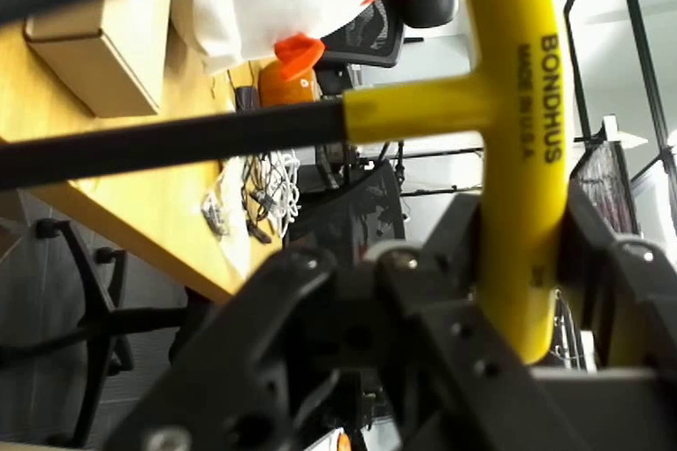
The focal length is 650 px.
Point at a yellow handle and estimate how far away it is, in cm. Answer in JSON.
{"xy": [504, 102], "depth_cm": 12.0}
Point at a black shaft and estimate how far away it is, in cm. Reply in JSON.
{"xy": [272, 131], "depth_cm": 12.6}
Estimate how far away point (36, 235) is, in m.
1.805
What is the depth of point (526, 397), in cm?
8.0
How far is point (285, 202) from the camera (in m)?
1.027
